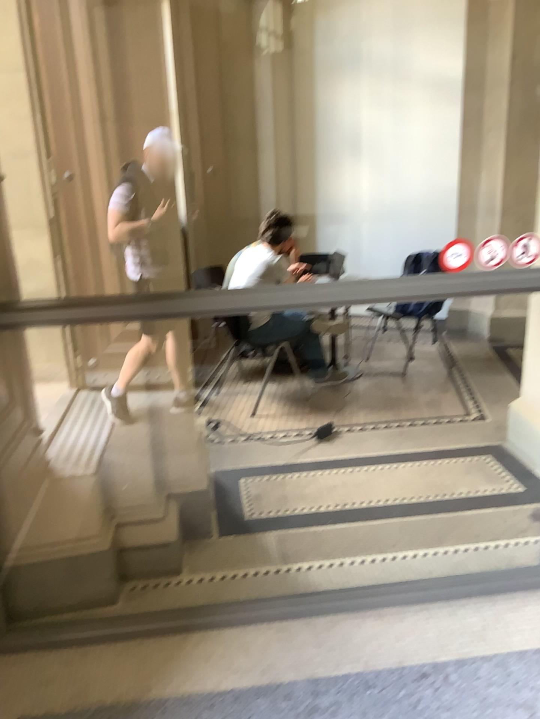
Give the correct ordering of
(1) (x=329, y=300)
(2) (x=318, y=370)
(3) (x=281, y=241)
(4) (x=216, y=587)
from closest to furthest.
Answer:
(1) (x=329, y=300)
(4) (x=216, y=587)
(3) (x=281, y=241)
(2) (x=318, y=370)

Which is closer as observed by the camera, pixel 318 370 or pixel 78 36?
pixel 78 36

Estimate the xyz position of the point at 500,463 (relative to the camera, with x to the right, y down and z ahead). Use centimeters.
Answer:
(122, 56, 319)

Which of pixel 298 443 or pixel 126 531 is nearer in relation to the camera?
pixel 126 531

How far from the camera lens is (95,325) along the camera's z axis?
6.99 feet

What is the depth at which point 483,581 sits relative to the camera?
2229 mm

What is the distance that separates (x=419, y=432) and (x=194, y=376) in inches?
68.7

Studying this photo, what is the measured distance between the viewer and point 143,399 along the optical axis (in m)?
2.38

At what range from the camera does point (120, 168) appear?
214 centimetres

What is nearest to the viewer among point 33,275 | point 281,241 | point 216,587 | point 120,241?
point 33,275

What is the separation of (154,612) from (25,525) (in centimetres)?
55

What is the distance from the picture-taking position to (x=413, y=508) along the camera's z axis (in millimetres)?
2805

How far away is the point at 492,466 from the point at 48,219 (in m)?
2.47

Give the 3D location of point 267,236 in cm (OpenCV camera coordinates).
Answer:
(-3, -80, 393)

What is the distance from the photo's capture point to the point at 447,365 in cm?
468

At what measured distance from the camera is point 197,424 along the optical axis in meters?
2.99

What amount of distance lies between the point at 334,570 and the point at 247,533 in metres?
0.46

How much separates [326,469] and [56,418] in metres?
1.61

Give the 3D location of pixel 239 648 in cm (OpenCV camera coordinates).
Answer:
(-11, 97, 199)

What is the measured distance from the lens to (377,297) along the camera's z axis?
179 cm

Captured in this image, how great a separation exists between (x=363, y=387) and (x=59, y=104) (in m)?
2.90

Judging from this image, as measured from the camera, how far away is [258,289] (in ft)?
5.89

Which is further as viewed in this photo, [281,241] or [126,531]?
[281,241]
